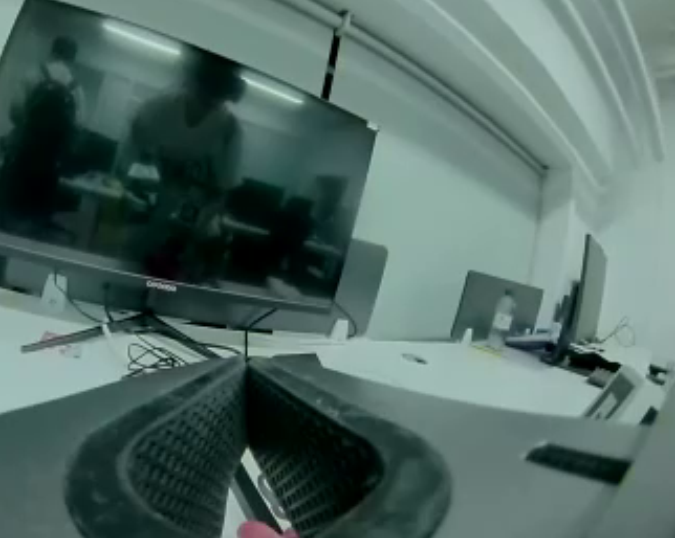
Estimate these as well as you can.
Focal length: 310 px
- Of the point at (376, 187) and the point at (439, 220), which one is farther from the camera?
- the point at (439, 220)
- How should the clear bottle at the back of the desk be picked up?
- Grip it gently around the middle and keep it upright, so that it isn't crushed or spilled.
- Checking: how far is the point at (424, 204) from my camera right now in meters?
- 1.30 metres
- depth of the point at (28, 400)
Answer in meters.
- 0.21 metres
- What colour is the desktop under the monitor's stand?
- The desktop is white.
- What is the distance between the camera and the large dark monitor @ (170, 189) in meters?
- 0.37 metres
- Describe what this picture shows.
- A gripper with dark, textured fingers is in front of a white desk holding a switched-off monitor that reflects people in the room, with more screens and a plastic bottle further back.
